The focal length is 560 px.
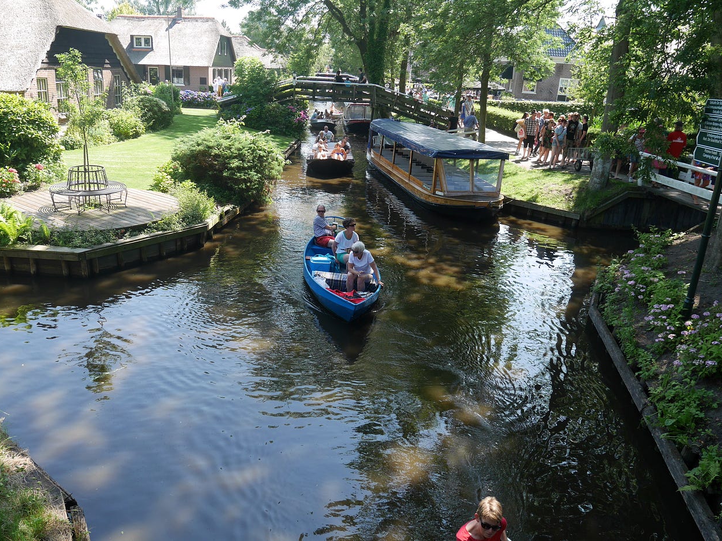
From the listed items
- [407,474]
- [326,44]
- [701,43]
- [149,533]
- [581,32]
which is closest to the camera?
[149,533]

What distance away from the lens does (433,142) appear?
20.2 meters

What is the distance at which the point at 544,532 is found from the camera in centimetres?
671

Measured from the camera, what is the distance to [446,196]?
18.9 m

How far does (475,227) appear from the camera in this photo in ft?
62.6

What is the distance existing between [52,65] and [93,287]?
18.8 meters

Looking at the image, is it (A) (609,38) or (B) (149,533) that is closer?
(B) (149,533)

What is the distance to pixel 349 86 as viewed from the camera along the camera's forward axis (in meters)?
35.2

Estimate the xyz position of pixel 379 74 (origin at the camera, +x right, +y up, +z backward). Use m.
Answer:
(1.23, 13.18, -37.68)

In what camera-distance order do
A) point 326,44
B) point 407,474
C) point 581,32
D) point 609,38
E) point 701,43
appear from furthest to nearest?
point 326,44, point 581,32, point 609,38, point 701,43, point 407,474

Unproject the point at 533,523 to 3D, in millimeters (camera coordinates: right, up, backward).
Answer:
(2082, -3061, -6825)

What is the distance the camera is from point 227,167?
1784cm

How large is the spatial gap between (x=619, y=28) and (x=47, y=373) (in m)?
14.3

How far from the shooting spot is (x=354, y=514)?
267 inches

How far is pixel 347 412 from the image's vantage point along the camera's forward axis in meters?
8.78

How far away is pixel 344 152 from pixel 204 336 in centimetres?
1676

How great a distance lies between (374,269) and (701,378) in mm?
6343

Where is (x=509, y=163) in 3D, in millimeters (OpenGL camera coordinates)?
(6342, 4577, -24176)

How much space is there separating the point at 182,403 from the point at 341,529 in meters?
3.45

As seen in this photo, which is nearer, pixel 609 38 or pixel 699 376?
pixel 699 376

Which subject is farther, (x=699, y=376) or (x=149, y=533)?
(x=699, y=376)

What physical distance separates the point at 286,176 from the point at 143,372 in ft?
55.1

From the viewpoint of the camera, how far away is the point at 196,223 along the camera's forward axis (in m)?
15.3
